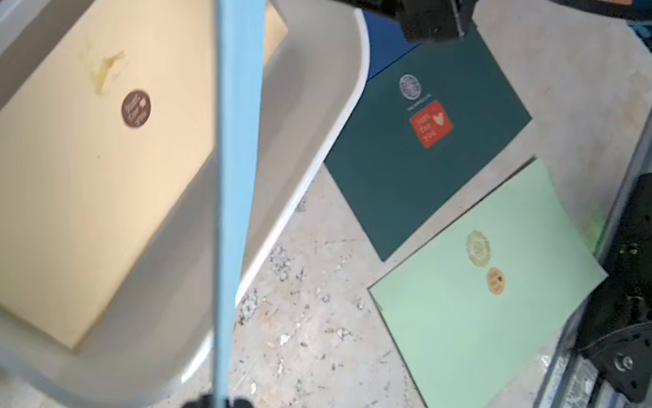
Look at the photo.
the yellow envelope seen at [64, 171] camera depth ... 0.227 m
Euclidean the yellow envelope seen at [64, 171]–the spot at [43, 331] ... 0.070 m
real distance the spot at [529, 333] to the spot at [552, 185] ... 0.129 m
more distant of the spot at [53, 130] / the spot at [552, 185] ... The spot at [552, 185]
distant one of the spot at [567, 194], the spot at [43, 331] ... The spot at [567, 194]
